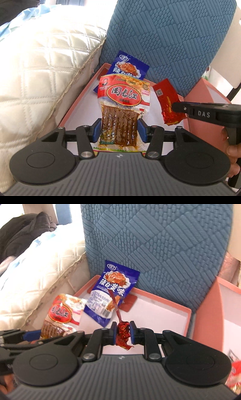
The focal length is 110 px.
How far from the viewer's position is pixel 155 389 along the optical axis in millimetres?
33

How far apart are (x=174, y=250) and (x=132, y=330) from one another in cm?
18.0

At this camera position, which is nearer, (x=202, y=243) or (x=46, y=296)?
(x=202, y=243)

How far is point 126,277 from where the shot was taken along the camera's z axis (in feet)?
0.934

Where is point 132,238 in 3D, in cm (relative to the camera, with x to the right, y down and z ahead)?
(2.0, -13.1, 22.2)

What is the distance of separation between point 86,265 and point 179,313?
294 mm

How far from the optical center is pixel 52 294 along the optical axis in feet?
0.800

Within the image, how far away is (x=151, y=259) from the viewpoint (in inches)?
9.31

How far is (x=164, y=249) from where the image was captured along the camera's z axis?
0.204m

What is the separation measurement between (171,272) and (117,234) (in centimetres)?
15.2

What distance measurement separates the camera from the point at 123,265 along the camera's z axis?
11.15 inches

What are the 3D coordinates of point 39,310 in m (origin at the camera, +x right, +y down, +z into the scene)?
(-0.206, 0.032, 0.218)

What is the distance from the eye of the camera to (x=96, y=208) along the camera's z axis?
198 mm

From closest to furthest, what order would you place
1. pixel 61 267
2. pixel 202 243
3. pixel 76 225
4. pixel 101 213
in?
pixel 202 243, pixel 101 213, pixel 61 267, pixel 76 225

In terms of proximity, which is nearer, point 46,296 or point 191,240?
point 191,240

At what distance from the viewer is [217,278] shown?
0.164 meters

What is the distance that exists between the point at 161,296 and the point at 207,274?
5.24 inches

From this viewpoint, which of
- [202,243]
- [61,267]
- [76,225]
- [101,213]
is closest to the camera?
[202,243]

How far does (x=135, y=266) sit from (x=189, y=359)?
9.95 inches

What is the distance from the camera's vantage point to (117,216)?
0.197m

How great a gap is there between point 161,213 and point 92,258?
22.5cm

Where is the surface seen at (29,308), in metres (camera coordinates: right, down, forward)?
(-0.213, 0.024, 0.186)
